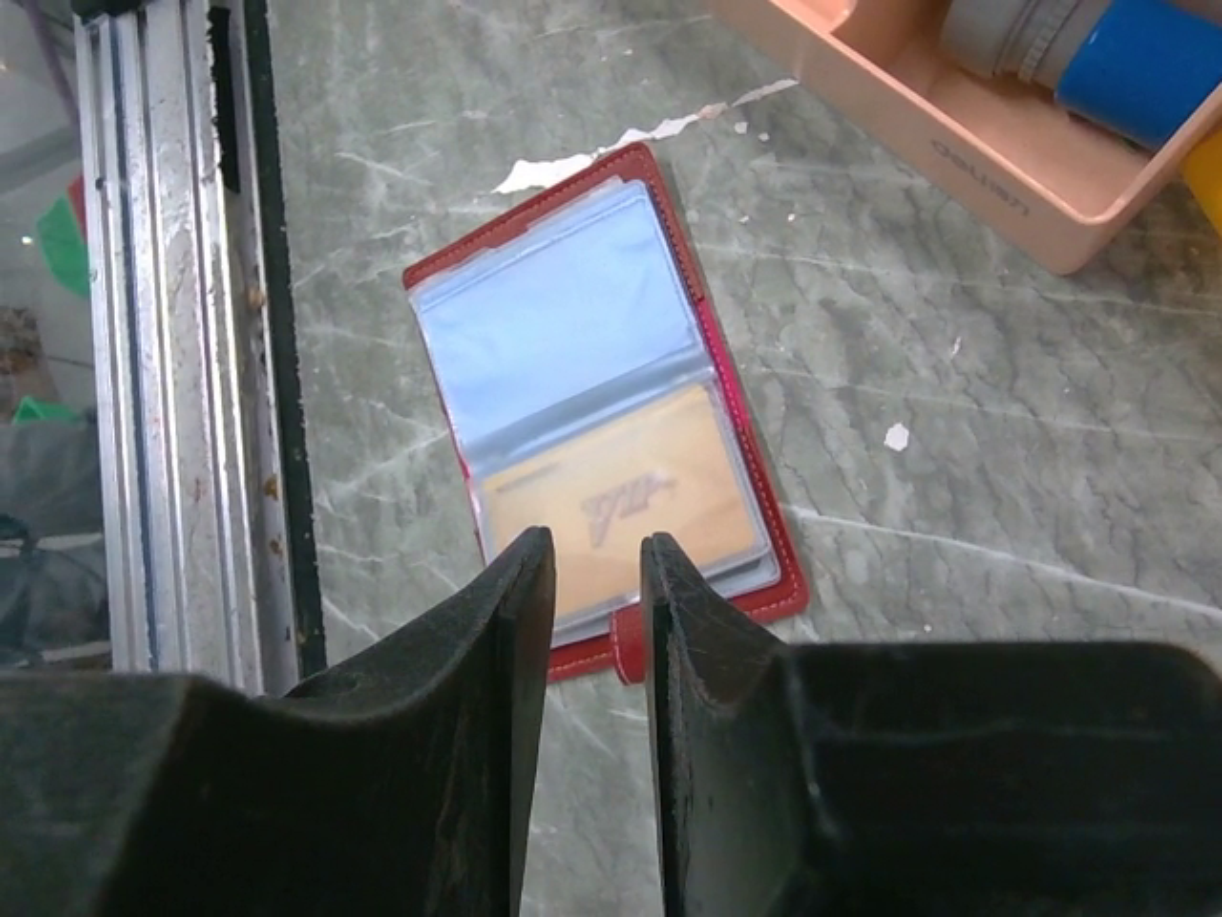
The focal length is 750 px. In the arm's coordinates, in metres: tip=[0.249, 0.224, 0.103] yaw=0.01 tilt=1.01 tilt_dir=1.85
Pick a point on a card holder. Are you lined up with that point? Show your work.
Card holder: at (596, 405)
Where the gripper would land if lowered vertically: (722, 527)
Gap right in the picture ≈ -0.043 m
Gap up in the picture ≈ 0.038 m
Picture right, in the arm's axes = (cos(yaw), sin(yaw)) = (cos(0.01), sin(0.01)) = (1.000, 0.010)
Picture up, in the arm's axes = (-sin(yaw), cos(yaw)) = (-0.010, 1.000)
Move = gap right × picture right + gap up × picture up = -0.043 × (1.000, 0.010) + 0.038 × (-0.010, 1.000) = (-0.043, 0.038) m
Target = tip + move = (0.249, 0.224) + (-0.043, 0.038) = (0.206, 0.262) m
Length of the move = √((-0.043)² + 0.038²) = 0.057 m
Lined up (within 0.02 m)? 0.057 ≥ 0.02, so no
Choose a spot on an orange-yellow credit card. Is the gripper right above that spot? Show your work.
Orange-yellow credit card: at (646, 472)
Where the gripper would land if lowered vertically: (722, 527)
Gap right in the picture ≈ -0.025 m
Gap up in the picture ≈ 0.016 m
Picture right, in the arm's axes = (cos(yaw), sin(yaw)) = (cos(0.01), sin(0.01)) = (1.000, 0.010)
Picture up, in the arm's axes = (-sin(yaw), cos(yaw)) = (-0.010, 1.000)
Move = gap right × picture right + gap up × picture up = -0.025 × (1.000, 0.010) + 0.016 × (-0.010, 1.000) = (-0.025, 0.016) m
Target = tip + move = (0.249, 0.224) + (-0.025, 0.016) = (0.224, 0.240) m
Length of the move = √((-0.025)² + 0.016²) = 0.030 m
Lined up (within 0.02 m)? 0.030 ≥ 0.02, so no
